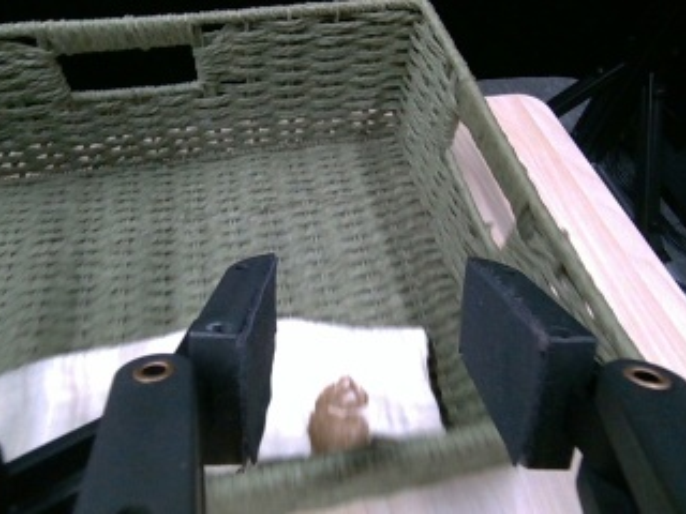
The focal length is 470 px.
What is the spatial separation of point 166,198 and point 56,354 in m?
0.130

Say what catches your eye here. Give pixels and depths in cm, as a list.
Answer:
- towel [341,363]: 27.4 cm

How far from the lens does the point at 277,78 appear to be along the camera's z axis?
0.319m

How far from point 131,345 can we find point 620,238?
13.63 inches

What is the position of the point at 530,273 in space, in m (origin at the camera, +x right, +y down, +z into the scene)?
(0.088, 0.008, 0.222)

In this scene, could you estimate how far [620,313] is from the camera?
1.029 ft

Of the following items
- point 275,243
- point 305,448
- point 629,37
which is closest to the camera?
point 305,448

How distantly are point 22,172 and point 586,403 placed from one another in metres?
0.386

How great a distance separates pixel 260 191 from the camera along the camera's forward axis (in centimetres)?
34.8

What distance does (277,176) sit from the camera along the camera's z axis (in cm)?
35.8

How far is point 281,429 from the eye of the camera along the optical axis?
9.81 inches

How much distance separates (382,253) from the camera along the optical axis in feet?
1.065

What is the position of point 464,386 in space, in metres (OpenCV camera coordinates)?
(0.070, 0.076, 0.275)

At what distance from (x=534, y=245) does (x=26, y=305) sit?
29.5 centimetres

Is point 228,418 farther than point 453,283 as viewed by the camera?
No

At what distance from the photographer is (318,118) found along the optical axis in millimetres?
360

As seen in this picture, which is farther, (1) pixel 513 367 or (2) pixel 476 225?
(2) pixel 476 225

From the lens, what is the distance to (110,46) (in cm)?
26.7
